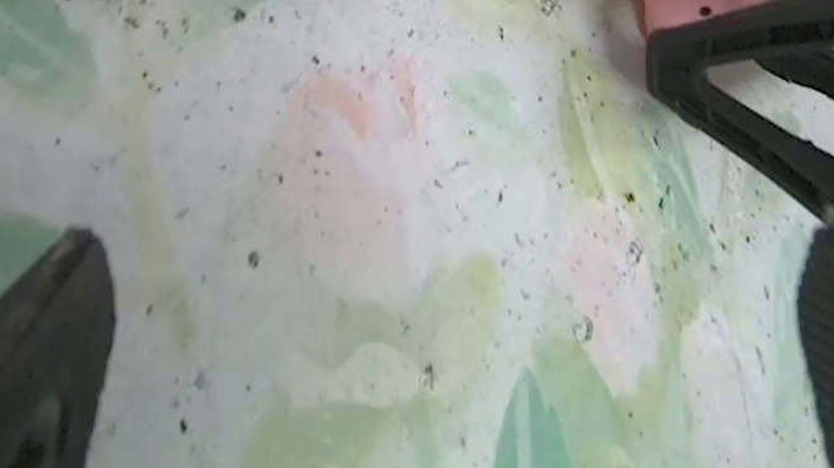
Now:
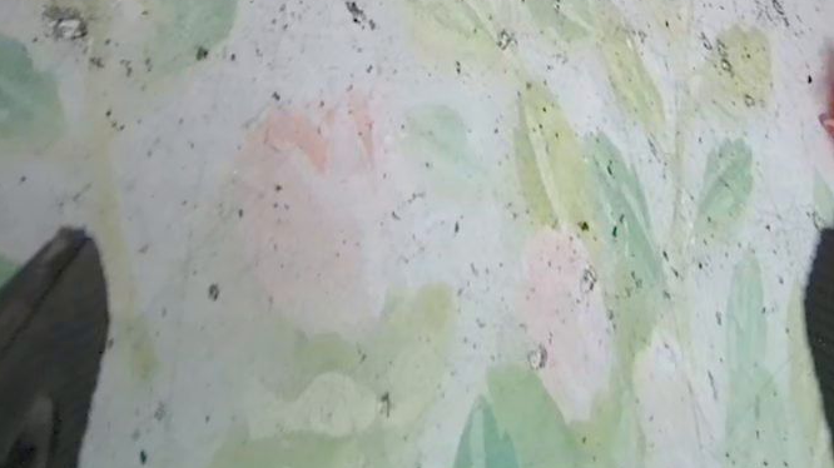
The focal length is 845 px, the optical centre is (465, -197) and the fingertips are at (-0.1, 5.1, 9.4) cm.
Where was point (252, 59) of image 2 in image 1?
[291, 21]
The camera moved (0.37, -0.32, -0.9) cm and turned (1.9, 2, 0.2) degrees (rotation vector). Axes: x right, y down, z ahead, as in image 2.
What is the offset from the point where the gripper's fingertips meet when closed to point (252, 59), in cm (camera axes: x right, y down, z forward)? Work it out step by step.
Match in image 1: (291, 21)
Lens distortion: small
With the camera's turn undone = (291, 21) rotated by (-1.9, -2, -0.2) degrees = (259, 54)
Disparity in x = 259 - 252 = 7 px, too small to triangulate
Depth ≈ 17.8 cm
Right of the camera ≈ -4.5 cm
Down from the camera ≈ 5.1 cm
Offset = (right, down, depth) - fingertips = (-4.5, 5.1, 17.8) - (-0.1, 5.1, 9.4) = (-4.4, 0.0, 8.4) cm
Between the fingers? no
